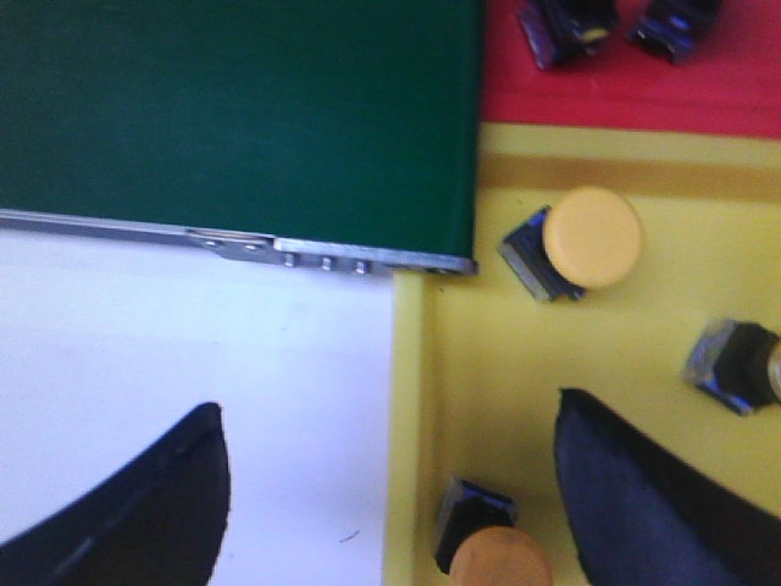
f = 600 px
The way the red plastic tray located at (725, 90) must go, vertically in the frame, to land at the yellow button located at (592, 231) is down.
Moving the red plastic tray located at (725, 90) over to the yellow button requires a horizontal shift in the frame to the left.
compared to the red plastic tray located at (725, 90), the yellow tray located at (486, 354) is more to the left in this shot.
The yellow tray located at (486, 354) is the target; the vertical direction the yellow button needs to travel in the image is down.
